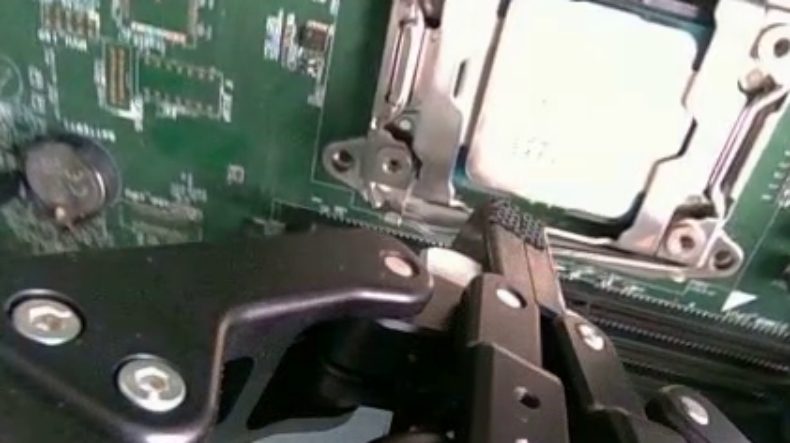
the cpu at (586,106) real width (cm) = 4.4
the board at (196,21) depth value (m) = 0.162
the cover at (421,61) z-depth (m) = 0.154
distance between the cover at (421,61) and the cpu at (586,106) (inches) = 1.4
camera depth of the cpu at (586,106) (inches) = 6.1
